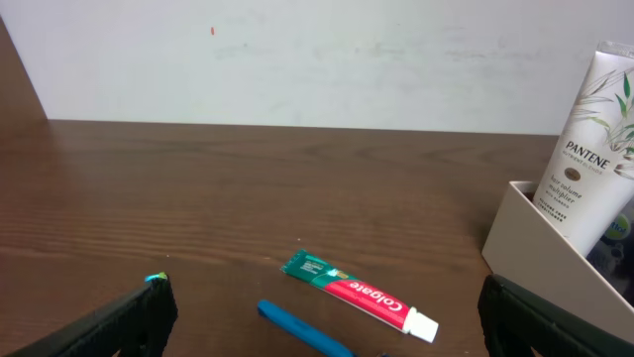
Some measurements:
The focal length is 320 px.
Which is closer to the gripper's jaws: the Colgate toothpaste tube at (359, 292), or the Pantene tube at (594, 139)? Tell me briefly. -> the Colgate toothpaste tube
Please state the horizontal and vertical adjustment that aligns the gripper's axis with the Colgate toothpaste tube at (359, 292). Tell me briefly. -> Go 3.4 cm right and 13.7 cm down.
